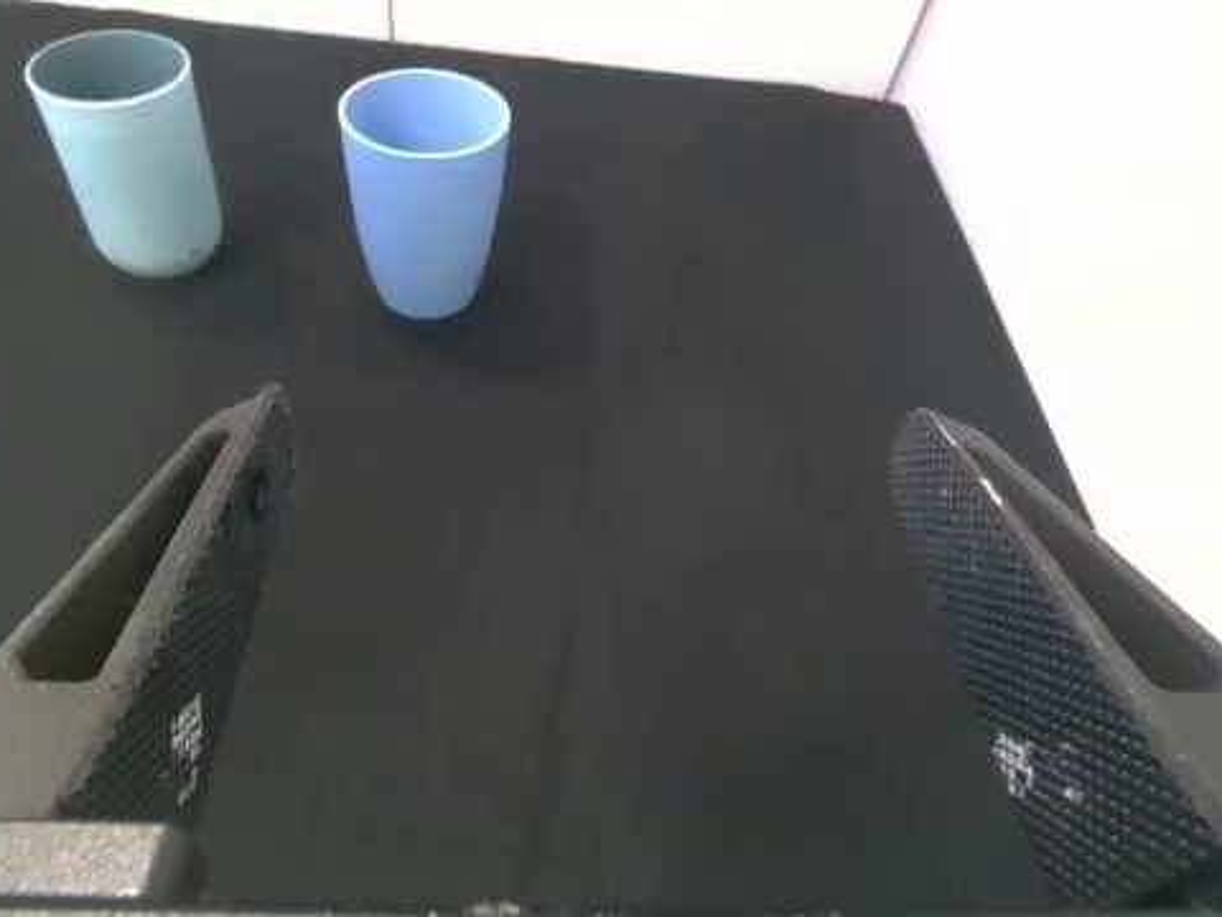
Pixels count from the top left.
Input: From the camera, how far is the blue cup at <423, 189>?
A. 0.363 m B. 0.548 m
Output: A
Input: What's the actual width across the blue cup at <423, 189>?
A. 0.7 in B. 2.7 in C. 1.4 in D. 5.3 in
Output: B
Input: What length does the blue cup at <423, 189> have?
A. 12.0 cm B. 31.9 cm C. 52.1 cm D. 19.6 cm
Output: A
